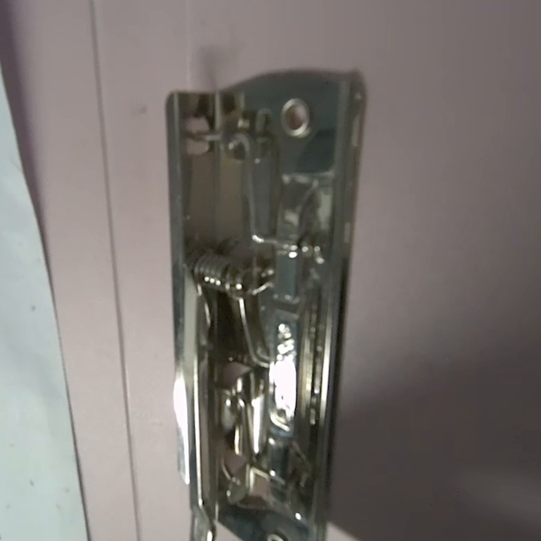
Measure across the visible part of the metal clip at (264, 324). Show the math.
Real size: about 3.1 cm
Edge pixels: (174, 322), (341, 327)
Size in the image = sqrt((341 - 174)^2 + (327 - 322)^2) = 167 px
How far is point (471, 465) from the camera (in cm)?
7.6
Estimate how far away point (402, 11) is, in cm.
6.3
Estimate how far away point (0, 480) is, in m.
0.156
